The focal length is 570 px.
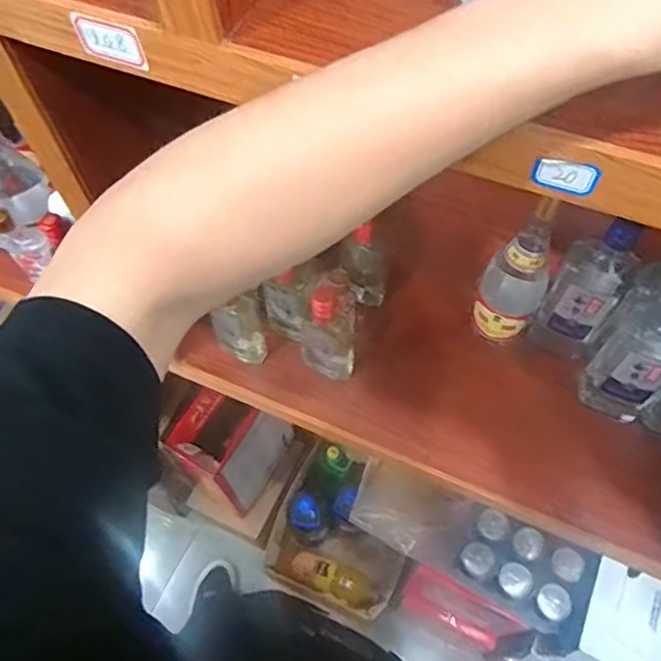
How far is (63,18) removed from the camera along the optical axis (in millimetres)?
318

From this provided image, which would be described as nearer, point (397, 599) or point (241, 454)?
point (397, 599)

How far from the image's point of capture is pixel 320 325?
2.089 ft

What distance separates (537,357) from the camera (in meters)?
0.73

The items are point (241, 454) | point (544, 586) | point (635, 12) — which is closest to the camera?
point (635, 12)

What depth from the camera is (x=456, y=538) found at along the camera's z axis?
3.305ft

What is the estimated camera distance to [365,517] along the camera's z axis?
41.97 inches

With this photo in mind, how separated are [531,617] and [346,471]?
547mm

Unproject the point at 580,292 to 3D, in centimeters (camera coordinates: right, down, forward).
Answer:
(27.4, -4.1, 62.7)

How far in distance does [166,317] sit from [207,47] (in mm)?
140

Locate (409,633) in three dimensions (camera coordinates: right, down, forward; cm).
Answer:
(20.1, 77.1, 145.8)

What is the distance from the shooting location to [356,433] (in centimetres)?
74.3

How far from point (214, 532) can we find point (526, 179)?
5.073 feet

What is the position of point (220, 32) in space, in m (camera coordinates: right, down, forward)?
(-0.055, -0.148, 0.285)

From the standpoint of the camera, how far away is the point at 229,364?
742mm

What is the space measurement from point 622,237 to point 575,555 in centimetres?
63.2

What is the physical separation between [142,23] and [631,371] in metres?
0.55

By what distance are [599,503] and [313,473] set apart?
0.84 m

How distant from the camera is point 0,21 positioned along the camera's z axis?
1.117 ft

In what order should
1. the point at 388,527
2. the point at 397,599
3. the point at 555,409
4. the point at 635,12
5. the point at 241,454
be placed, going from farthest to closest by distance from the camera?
the point at 241,454, the point at 397,599, the point at 388,527, the point at 555,409, the point at 635,12

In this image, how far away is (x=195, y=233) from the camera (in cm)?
24.2

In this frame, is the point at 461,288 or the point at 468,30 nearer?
the point at 468,30

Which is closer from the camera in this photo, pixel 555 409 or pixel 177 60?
pixel 177 60
